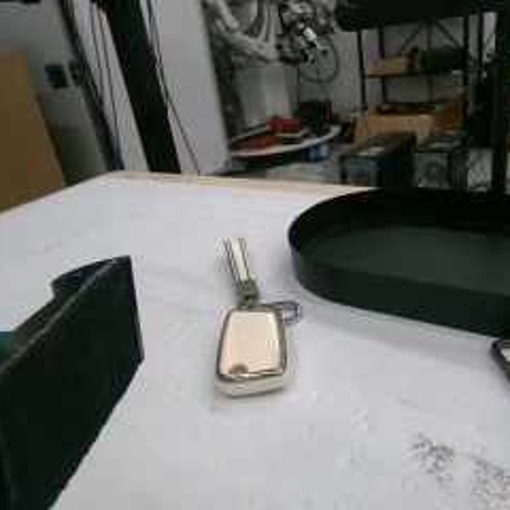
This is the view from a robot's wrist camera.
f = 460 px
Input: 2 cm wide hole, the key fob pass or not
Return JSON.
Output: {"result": false}
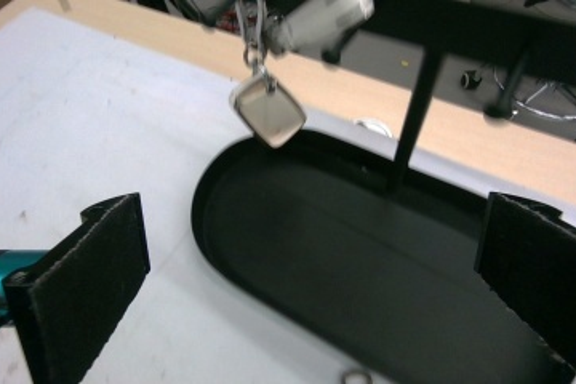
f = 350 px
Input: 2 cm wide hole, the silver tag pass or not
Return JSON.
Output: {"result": false}
